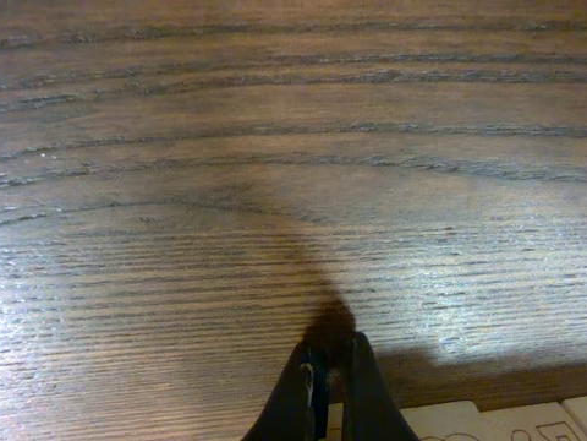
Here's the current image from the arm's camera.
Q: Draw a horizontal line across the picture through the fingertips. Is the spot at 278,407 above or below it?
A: In the picture, the spot at 278,407 is below the fingertips.
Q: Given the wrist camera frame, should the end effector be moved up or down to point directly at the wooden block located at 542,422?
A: In the picture, down.
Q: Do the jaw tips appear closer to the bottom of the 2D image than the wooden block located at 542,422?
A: No.
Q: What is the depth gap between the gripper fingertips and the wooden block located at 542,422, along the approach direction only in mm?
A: 7 mm ahead.
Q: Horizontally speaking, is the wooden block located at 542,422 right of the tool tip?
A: yes
